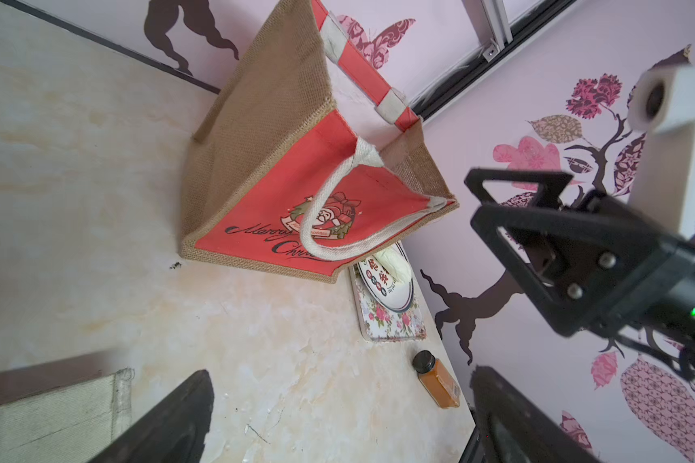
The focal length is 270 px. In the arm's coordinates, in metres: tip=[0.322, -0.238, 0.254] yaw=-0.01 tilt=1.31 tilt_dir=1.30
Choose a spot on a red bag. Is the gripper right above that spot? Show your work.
Red bag: at (317, 201)
Where the gripper would land: (137, 449)
Offset right in the picture ≈ 0.024 m
Offset up in the picture ≈ 0.151 m
Picture right, in the arm's axes = (cos(yaw), sin(yaw)) = (cos(-0.01), sin(-0.01)) = (1.000, -0.010)
Picture up, in the arm's axes = (-sin(yaw), cos(yaw)) = (0.010, 1.000)
Move = offset right * picture right + offset up * picture up = 0.024 * (1.000, -0.010) + 0.151 * (0.010, 1.000) = (0.026, 0.151) m
Goal = tip + move = (0.322, -0.238) + (0.026, 0.151) = (0.348, -0.087) m
Length of the move = sqrt(0.026^2 + 0.151^2) = 0.153 m
Lined up (within 0.02 m)? 0.153 >= 0.02, so no
